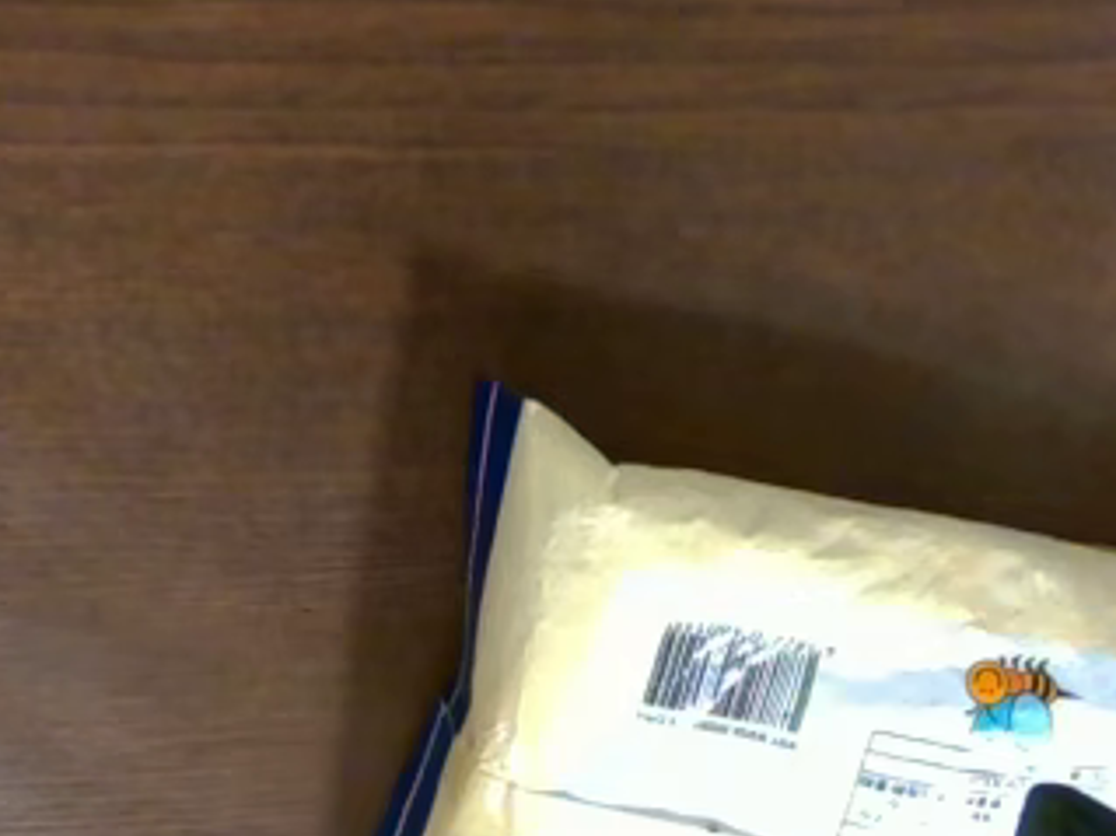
true length of the barcode:
0.025 metres
the barcode real width:
0.014 metres
